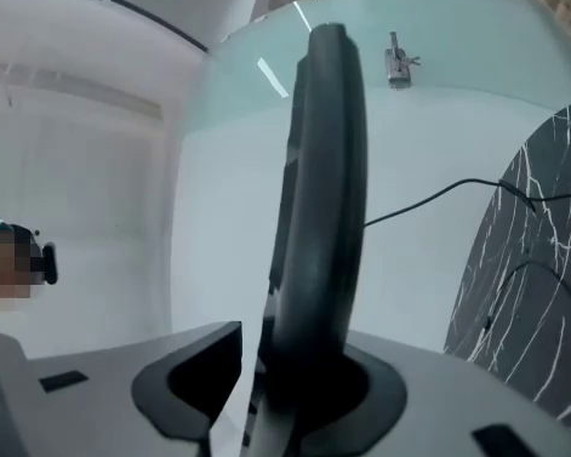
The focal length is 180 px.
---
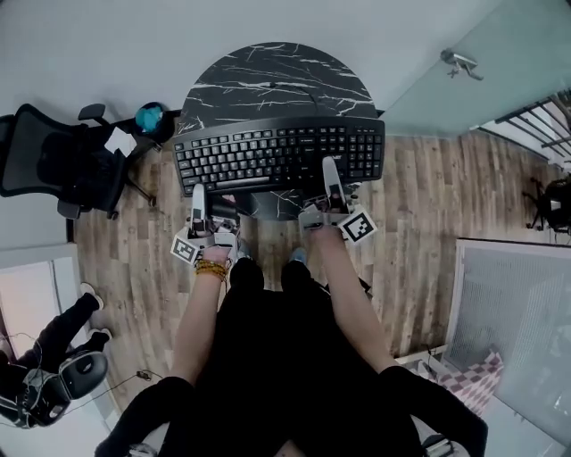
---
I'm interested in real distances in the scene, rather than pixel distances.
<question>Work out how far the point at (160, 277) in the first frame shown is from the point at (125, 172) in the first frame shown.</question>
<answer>4.2 ft</answer>
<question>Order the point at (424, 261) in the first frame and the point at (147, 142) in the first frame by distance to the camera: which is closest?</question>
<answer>The point at (424, 261) in the first frame</answer>
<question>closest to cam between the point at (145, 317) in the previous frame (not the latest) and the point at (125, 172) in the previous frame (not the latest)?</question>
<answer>The point at (125, 172) in the previous frame (not the latest)</answer>
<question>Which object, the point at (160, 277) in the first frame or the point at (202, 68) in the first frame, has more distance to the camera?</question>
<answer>The point at (160, 277) in the first frame</answer>
